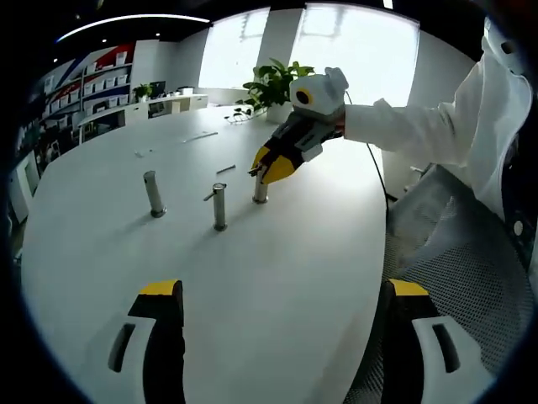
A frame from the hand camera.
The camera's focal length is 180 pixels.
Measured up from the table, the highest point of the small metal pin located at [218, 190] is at 0.063 m.
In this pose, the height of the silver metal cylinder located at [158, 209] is 0.065 m.
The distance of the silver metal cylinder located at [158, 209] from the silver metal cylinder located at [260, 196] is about 0.159 m.
